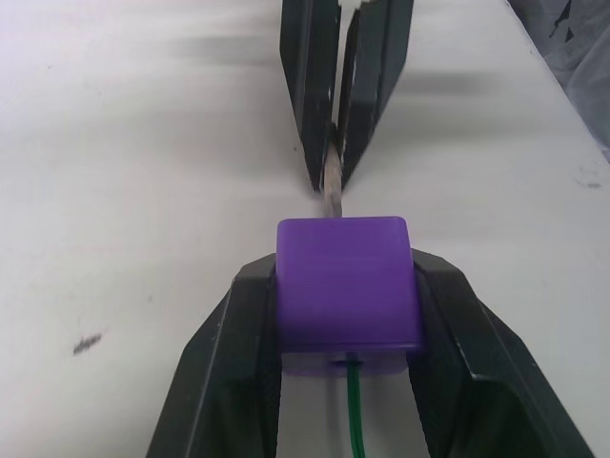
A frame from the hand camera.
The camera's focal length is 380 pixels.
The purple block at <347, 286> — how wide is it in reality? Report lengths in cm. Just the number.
2.8
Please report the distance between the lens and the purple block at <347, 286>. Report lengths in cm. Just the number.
7.5
